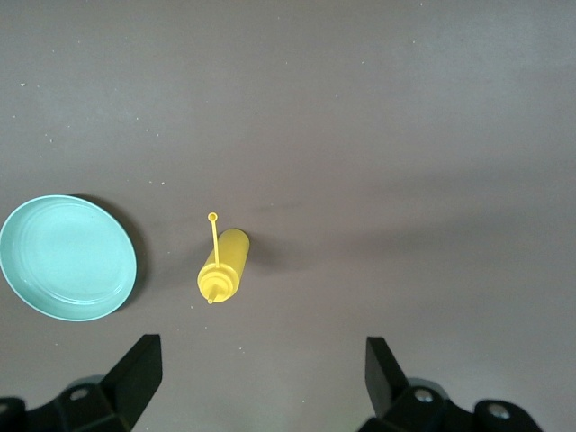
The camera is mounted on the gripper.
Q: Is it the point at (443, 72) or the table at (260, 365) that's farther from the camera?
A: The table at (260, 365)
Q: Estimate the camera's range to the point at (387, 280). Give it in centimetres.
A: 54.9 cm
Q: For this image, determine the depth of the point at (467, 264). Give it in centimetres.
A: 54.5 cm
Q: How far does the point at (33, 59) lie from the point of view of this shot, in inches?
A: 18.2 in
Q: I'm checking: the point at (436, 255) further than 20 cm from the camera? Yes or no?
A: Yes
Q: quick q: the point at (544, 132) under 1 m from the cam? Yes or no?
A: Yes
